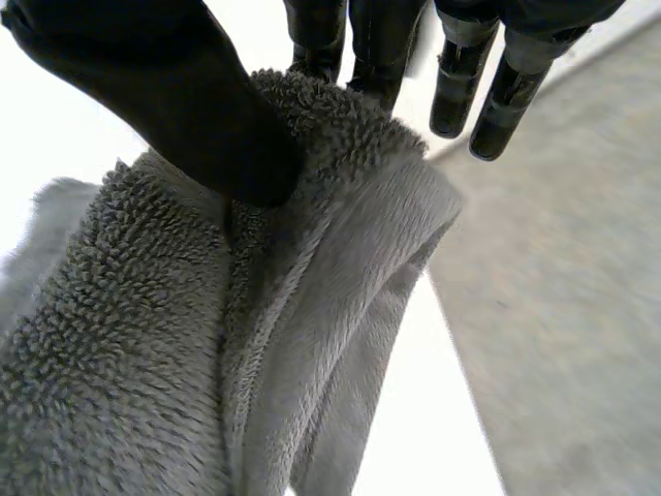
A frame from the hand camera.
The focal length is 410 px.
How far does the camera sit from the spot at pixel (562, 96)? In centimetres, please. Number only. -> 75.1
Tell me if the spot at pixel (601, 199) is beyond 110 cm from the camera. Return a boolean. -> false
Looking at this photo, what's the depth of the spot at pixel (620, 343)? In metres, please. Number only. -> 0.544
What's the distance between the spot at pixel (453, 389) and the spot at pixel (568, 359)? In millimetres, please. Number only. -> 167
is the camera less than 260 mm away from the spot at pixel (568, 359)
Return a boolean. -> false
